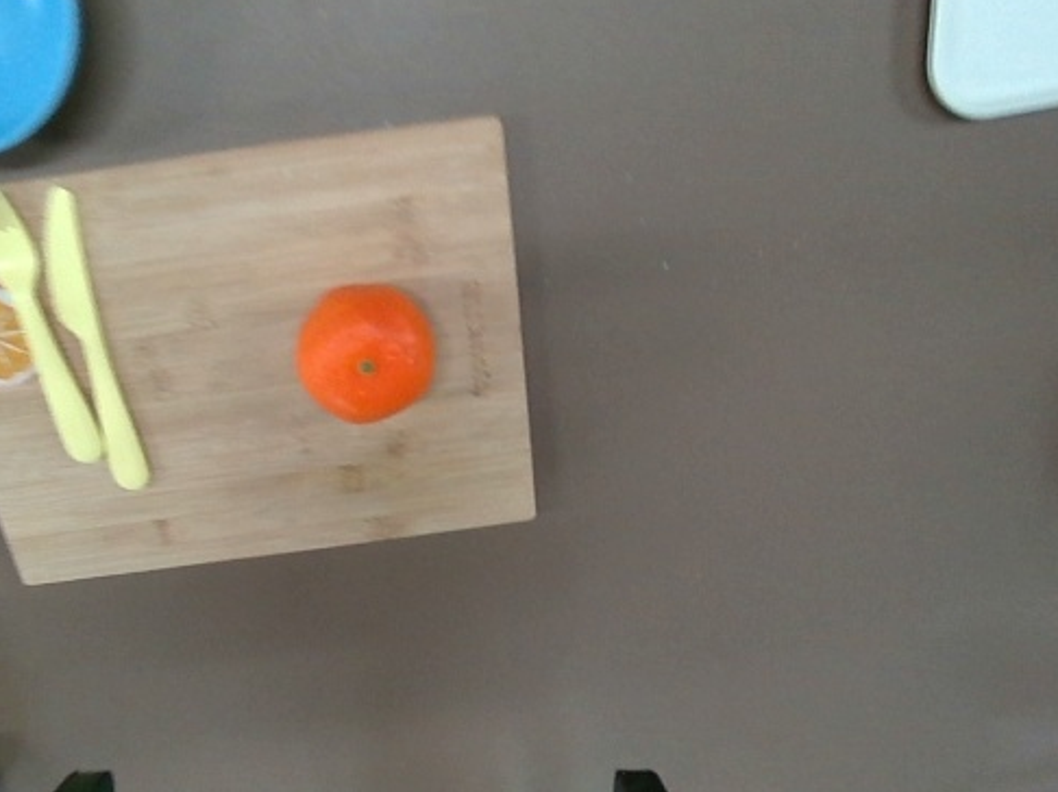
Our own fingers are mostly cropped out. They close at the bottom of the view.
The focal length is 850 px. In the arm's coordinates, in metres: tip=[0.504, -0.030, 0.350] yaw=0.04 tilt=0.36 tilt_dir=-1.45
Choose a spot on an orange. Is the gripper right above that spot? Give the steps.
Orange: pixel (366, 353)
Spot straight below the gripper: (379, 345)
Offset right in the picture ≈ -0.006 m
Offset up in the picture ≈ -0.004 m
Picture right, in the arm's axes = (cos(yaw), sin(yaw)) = (cos(0.04), sin(0.04)) = (0.999, 0.040)
Picture up, in the arm's axes = (-sin(yaw), cos(yaw)) = (-0.040, 0.999)
Move = offset right × picture right + offset up × picture up = -0.006 × (0.999, 0.040) + (-0.004) × (-0.040, 0.999) = (-0.006, -0.004) m
New position = tip + move = (0.504, -0.030) + (-0.006, -0.004) = (0.498, -0.034) m
Distance to move = √((-0.006)² + (-0.004)²) = 0.007 m
Lined up (within 0.02 m)? 0.007 < 0.02, so yes
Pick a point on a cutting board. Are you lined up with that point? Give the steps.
Cutting board: pixel (212, 249)
Spot straight below the gripper: (379, 345)
Offset right in the picture ≈ -0.089 m
Offset up in the picture ≈ 0.040 m
Picture right, in the arm's axes = (cos(yaw), sin(yaw)) = (cos(0.04), sin(0.04)) = (0.999, 0.040)
Picture up, in the arm's axes = (-sin(yaw), cos(yaw)) = (-0.040, 0.999)
Move = offset right × picture right + offset up × picture up = -0.089 × (0.999, 0.040) + 0.040 × (-0.040, 0.999) = (-0.091, 0.036) m
New position = tip + move = (0.504, -0.030) + (-0.091, 0.036) = (0.413, 0.006) m
Distance to move = √((-0.091)² + 0.036²) = 0.098 m
Lined up (within 0.02 m)? 0.098 ≥ 0.02, so no
